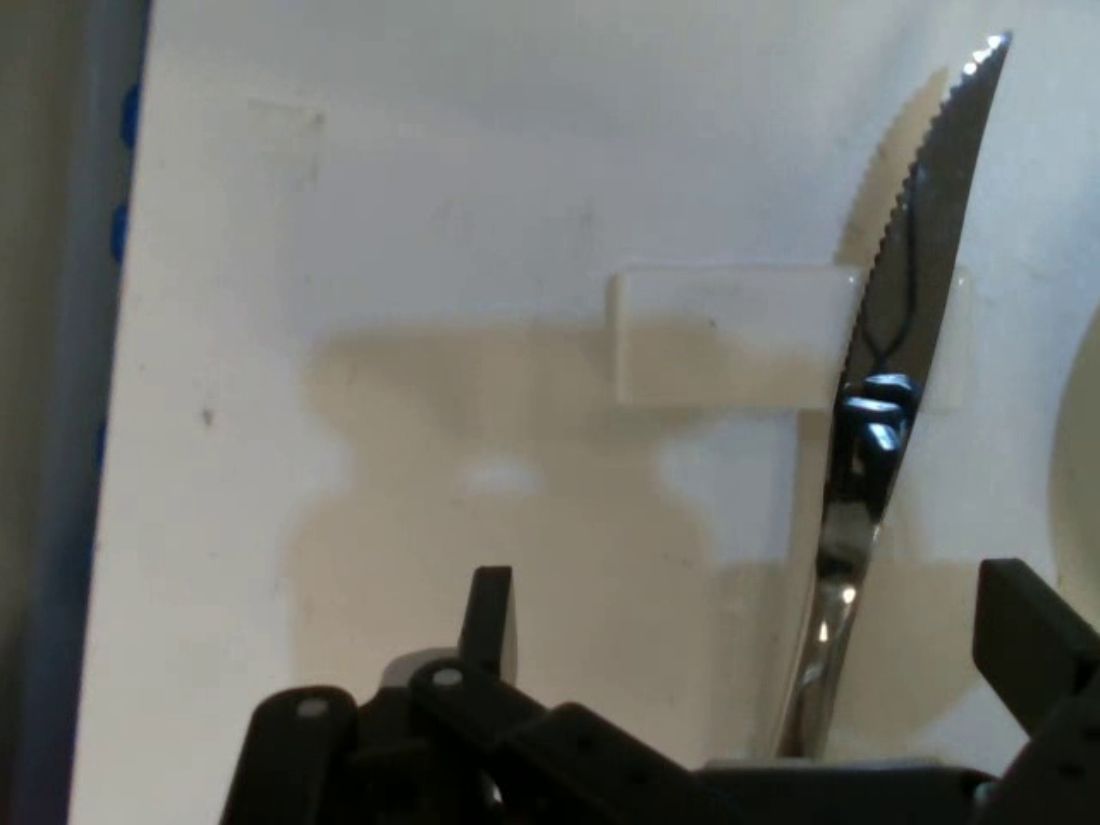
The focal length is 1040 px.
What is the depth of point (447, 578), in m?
0.263
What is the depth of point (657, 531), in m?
0.253
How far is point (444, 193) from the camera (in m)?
0.253
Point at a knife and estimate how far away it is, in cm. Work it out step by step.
Pixel: (891, 348)
Endpoints: (839, 380), (920, 401)
Apparent size = sqrt((920 - 839)**2 + (401 - 380)**2) = 84 px
Real size ~ 1.8 cm
Depth = focal length * real size / apparent size = 1040 * 1.8 / 84 = 22.3 cm
